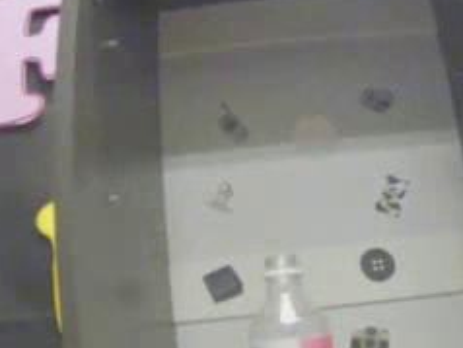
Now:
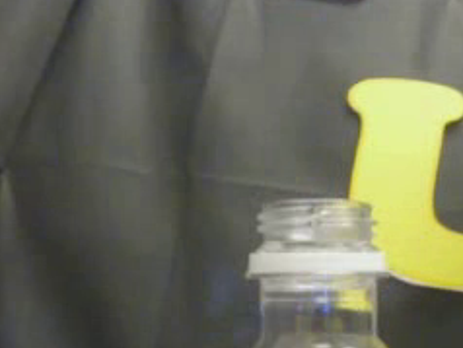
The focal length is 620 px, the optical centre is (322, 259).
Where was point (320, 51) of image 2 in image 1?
[8, 184]
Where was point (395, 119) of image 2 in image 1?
hidden
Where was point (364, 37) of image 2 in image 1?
[35, 159]
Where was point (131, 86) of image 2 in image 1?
out of view
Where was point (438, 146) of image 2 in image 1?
hidden
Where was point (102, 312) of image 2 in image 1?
out of view
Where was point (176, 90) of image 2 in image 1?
out of view
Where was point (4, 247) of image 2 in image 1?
out of view
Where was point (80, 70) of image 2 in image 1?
out of view
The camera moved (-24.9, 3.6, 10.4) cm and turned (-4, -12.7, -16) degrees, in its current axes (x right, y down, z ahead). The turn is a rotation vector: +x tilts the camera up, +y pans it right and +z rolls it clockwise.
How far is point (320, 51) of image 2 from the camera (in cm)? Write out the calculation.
In image 1: (8, 184)
Lens distortion: too large to triangulate
Estimated depth ≈ 90.4 cm
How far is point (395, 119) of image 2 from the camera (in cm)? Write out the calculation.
In image 1: hidden, so can't triangulate
Estimated depth ≈ 85.4 cm
